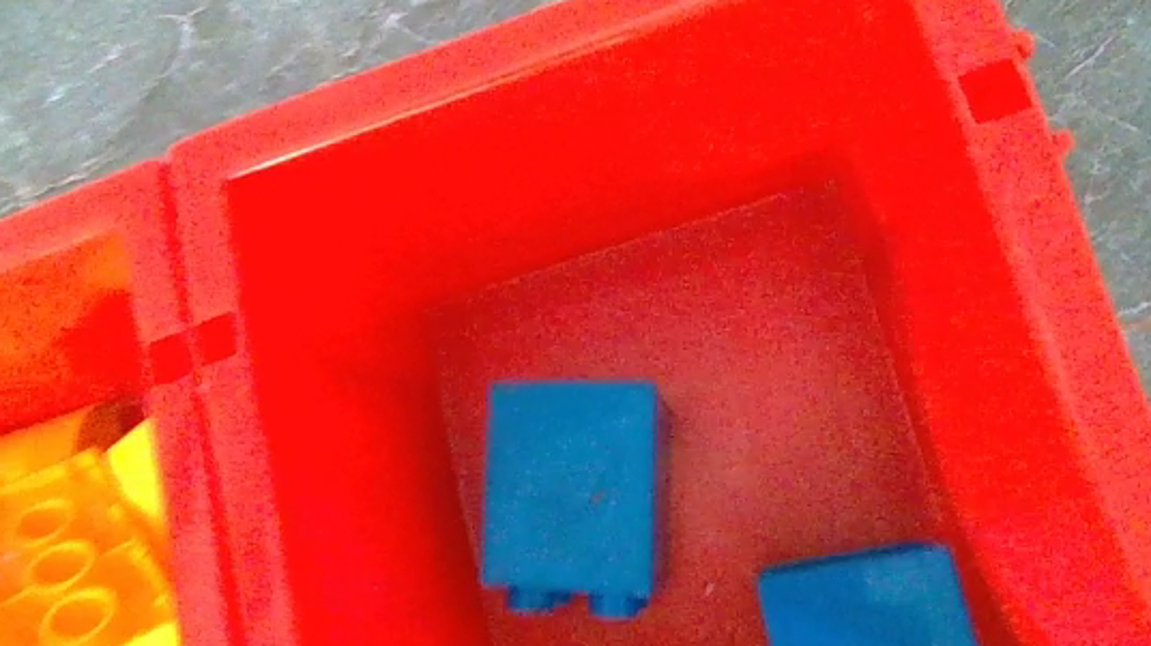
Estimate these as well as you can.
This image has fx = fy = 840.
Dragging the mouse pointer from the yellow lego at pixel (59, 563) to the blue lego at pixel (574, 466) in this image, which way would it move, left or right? right
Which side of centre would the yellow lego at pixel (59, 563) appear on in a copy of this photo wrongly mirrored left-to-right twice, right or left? left
